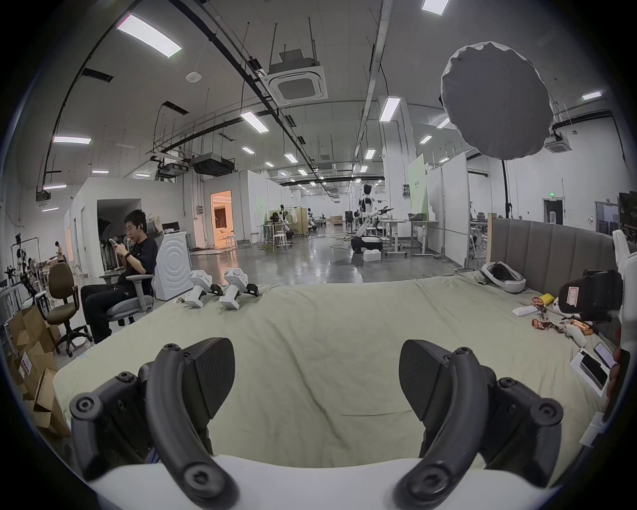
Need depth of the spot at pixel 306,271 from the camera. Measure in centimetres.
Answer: Along the camera's viewing axis, the spot at pixel 306,271 is 324.6 centimetres out.
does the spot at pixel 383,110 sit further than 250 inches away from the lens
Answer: No
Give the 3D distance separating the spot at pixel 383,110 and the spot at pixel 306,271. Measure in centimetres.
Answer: The straight-line distance between the spot at pixel 383,110 and the spot at pixel 306,271 is 415.6 centimetres.
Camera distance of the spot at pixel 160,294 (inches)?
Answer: The spot at pixel 160,294 is at a depth of 70.3 inches.
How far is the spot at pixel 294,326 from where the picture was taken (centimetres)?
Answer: In this image, the depth of the spot at pixel 294,326 is roughly 62.3 centimetres.
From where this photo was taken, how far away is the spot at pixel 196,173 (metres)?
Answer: The z-distance from the camera to the spot at pixel 196,173 is 6.056 metres.
